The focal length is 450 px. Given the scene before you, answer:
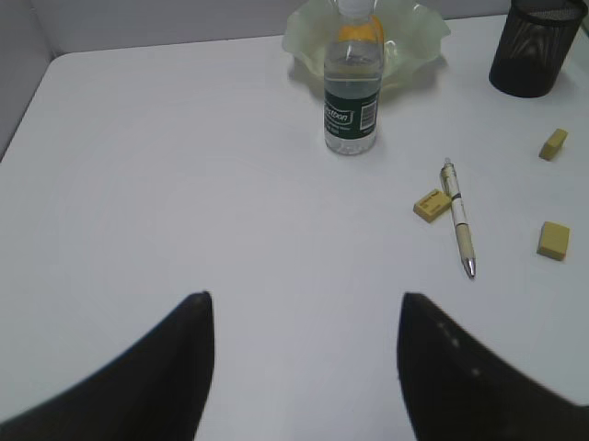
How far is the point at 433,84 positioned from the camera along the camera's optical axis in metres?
0.589

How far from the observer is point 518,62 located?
0.541 metres

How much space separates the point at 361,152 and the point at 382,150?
25 millimetres

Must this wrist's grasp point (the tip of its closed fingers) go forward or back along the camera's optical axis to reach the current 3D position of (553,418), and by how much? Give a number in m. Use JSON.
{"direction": "back", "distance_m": 0.054}

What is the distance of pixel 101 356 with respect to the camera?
36.3 centimetres

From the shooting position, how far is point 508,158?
1.618 ft

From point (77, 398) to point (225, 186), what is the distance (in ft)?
1.372

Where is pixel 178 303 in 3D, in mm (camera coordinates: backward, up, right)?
(-393, -86, -101)

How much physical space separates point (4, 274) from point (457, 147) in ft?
1.561

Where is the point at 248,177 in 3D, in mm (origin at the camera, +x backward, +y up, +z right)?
(-492, 30, -50)

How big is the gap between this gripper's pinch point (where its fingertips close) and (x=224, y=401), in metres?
0.250

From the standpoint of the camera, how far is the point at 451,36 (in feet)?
2.195

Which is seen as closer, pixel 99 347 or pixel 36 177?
pixel 99 347

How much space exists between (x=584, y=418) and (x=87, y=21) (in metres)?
0.733

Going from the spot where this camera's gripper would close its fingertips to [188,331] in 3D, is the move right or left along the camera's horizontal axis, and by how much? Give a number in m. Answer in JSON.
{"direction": "left", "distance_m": 0.025}

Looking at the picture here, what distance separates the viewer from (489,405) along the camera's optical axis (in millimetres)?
70

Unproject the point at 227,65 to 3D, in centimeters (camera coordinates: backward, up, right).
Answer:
(-64.2, 19.7, -9.4)

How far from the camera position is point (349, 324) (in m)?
0.372

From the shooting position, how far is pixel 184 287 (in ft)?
1.323

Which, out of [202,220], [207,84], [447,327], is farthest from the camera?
[207,84]

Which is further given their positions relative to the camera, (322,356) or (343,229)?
(343,229)

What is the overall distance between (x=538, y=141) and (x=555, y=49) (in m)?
0.109

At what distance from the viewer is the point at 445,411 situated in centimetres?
8.6

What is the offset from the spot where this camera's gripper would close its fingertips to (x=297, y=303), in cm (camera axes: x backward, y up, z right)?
(-26.6, -5.3, 0.1)

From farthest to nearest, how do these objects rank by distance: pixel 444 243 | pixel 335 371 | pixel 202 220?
1. pixel 202 220
2. pixel 444 243
3. pixel 335 371

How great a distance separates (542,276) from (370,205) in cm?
16.3

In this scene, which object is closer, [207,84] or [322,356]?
[322,356]
